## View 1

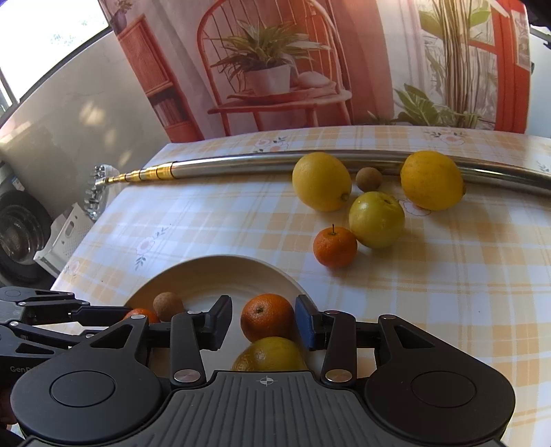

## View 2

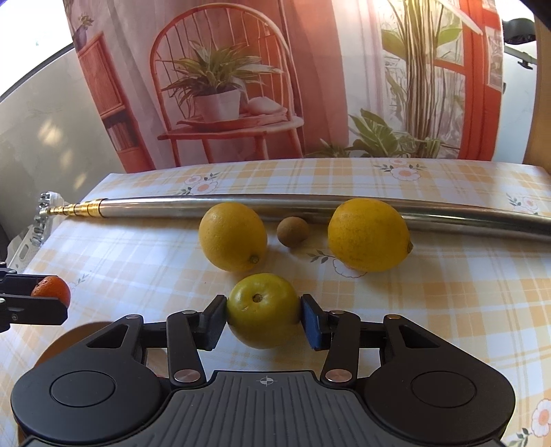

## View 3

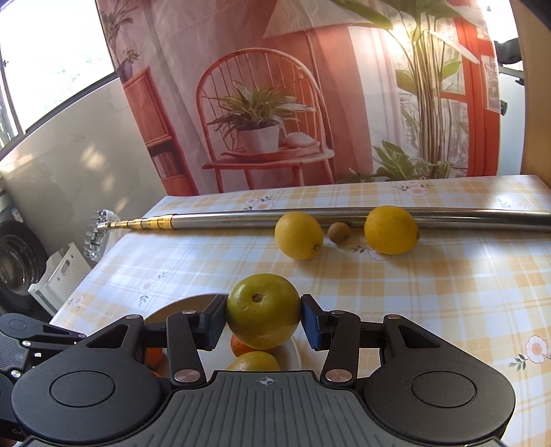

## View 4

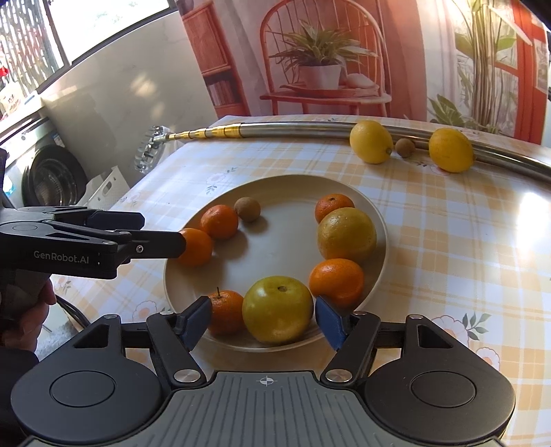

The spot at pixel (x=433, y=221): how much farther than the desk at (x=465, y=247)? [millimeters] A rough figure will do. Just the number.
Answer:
33
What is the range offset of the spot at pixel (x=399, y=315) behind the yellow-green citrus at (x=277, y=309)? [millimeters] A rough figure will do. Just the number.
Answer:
33
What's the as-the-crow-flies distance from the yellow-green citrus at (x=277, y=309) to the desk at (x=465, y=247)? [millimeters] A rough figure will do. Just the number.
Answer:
190
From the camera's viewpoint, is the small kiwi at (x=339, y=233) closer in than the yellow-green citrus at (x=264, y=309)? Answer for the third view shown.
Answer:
no
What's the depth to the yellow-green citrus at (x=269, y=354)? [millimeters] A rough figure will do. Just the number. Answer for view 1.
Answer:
119
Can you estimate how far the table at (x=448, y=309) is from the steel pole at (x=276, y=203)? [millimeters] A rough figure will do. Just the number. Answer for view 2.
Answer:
177
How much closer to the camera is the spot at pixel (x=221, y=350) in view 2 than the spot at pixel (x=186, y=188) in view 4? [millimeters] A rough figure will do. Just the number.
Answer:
214
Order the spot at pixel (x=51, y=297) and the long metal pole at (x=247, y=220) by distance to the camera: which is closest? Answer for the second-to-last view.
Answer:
long metal pole at (x=247, y=220)
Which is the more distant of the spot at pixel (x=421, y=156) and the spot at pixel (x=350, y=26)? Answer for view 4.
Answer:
spot at pixel (x=350, y=26)
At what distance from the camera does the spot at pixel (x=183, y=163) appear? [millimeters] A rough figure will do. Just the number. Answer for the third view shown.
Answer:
937
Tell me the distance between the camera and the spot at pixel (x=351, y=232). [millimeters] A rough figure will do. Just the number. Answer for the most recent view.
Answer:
180
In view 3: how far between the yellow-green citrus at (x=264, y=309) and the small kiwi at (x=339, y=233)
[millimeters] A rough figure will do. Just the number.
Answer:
211
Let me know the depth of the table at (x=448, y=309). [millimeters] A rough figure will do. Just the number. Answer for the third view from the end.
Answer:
152
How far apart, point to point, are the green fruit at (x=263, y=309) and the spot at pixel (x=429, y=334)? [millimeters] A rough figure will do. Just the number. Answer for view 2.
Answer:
80
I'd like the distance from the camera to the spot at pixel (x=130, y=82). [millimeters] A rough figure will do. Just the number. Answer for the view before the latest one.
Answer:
767
